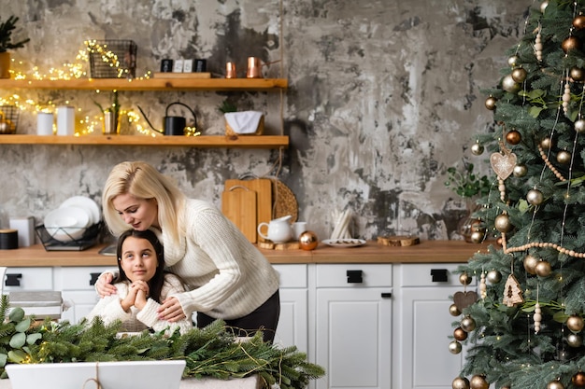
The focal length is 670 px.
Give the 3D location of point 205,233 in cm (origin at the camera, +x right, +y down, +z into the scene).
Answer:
(-32, 14, 242)

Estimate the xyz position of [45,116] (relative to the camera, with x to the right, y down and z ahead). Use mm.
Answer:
(-1476, -469, 4012)

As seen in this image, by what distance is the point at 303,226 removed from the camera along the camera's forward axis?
4.06 m

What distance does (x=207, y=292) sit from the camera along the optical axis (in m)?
2.40

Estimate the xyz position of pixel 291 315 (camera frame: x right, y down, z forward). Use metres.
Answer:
(-0.01, 0.67, 3.72)

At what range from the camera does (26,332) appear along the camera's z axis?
1912 millimetres

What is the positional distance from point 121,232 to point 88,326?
0.63 meters

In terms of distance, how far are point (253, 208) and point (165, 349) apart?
2333mm

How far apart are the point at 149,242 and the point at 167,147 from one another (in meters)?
1.87

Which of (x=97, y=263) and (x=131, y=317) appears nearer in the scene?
(x=131, y=317)

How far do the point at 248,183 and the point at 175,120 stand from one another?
23.2 inches

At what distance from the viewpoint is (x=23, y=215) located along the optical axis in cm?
421

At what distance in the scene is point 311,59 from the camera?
13.7ft

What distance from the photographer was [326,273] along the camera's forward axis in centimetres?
372

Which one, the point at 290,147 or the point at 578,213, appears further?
the point at 290,147

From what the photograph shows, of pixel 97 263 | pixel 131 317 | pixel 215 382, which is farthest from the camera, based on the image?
pixel 97 263

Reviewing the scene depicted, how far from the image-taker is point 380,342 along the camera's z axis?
12.3 feet

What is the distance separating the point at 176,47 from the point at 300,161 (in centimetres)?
105

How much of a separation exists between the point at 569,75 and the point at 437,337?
1882 millimetres

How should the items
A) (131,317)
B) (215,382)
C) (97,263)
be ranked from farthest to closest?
(97,263)
(131,317)
(215,382)

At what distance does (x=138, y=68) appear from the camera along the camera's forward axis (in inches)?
165

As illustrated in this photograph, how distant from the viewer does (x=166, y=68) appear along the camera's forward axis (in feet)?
13.2

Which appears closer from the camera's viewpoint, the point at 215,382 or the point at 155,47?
the point at 215,382
